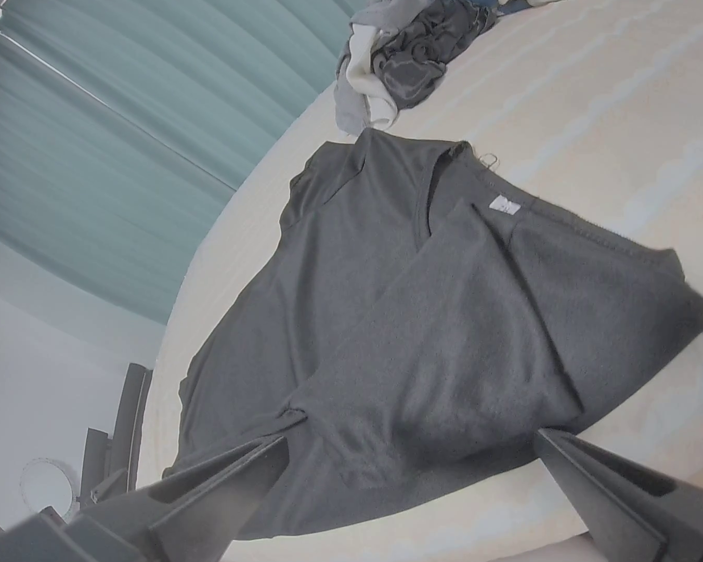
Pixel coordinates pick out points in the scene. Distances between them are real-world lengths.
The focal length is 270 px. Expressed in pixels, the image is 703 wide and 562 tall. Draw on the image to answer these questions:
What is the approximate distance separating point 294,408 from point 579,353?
0.177m

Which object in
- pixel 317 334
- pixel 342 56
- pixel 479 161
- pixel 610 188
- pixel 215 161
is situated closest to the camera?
pixel 610 188

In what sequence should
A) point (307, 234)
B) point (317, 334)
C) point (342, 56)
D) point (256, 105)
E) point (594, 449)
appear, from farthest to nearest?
point (256, 105), point (342, 56), point (307, 234), point (317, 334), point (594, 449)

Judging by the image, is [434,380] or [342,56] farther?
[342,56]

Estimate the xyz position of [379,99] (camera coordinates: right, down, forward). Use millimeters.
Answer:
(29, -248, 331)

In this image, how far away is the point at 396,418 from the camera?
0.123m

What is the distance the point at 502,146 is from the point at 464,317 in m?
0.144

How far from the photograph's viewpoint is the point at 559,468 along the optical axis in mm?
55

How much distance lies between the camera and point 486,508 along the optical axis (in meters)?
0.082

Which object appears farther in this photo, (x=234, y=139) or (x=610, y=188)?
(x=234, y=139)

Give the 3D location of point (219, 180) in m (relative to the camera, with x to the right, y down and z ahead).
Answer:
(-0.853, -0.635, 1.629)

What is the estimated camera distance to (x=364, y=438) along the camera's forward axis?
131 mm

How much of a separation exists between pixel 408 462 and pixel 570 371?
87 millimetres

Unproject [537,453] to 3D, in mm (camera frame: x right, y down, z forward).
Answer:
(69, 66, 74)

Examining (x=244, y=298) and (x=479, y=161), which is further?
(x=244, y=298)

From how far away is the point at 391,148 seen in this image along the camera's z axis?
0.265m

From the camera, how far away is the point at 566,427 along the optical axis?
0.242 feet

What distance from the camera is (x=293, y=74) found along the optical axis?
1.282 m

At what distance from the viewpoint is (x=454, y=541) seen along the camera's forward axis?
0.086 meters

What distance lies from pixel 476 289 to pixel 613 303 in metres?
0.063

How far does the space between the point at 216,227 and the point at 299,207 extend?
42.41 inches

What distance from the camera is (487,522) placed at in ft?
0.262

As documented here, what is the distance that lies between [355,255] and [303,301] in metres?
0.068
